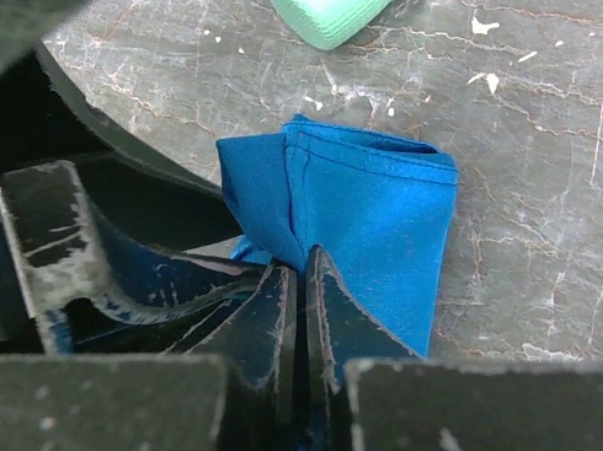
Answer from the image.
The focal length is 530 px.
Query: Which side would I find the cloth at <343, 188> on relative to my fingers, left or right?
Result: Right.
